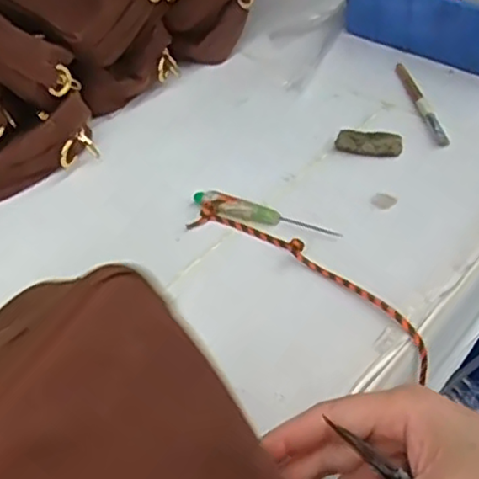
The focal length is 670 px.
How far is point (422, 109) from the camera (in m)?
0.564
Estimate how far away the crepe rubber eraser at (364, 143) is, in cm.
52.9
